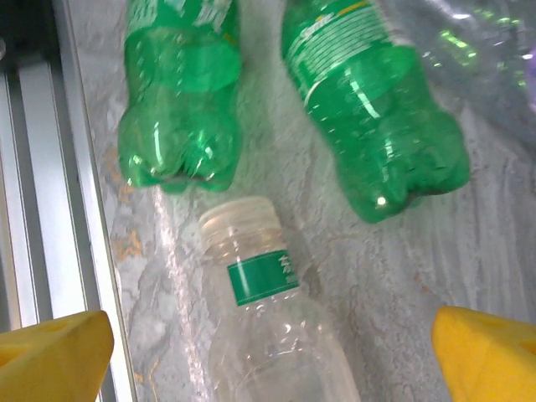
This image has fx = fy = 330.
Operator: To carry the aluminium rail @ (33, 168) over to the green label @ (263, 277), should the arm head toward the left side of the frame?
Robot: no
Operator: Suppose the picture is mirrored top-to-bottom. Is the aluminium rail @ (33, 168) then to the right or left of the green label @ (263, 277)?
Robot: left
